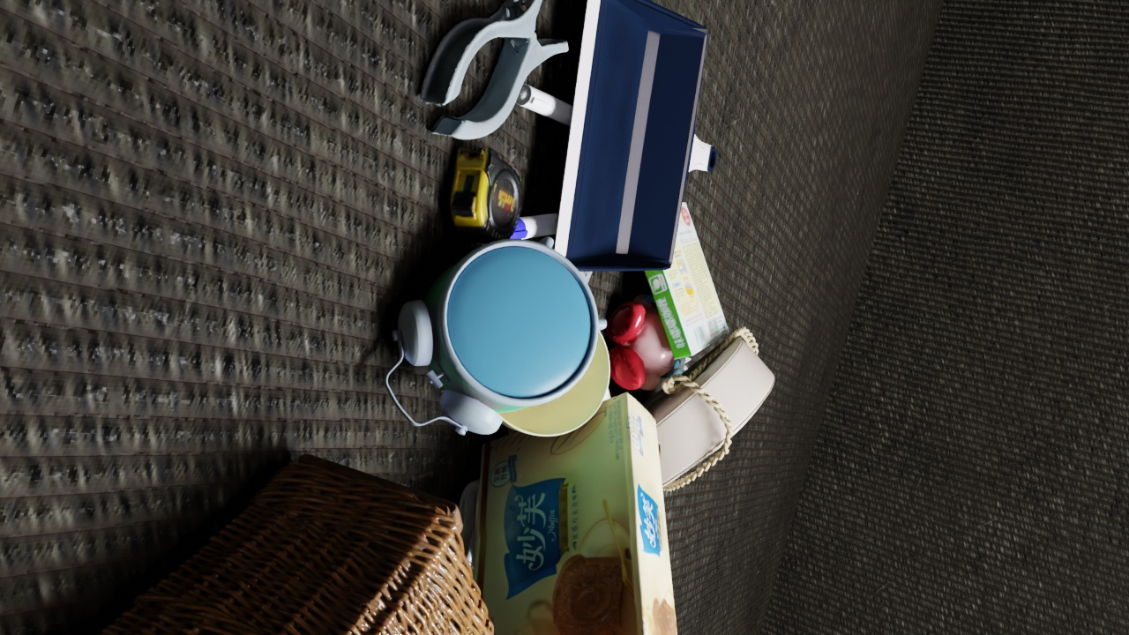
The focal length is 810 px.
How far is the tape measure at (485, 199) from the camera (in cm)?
60.6
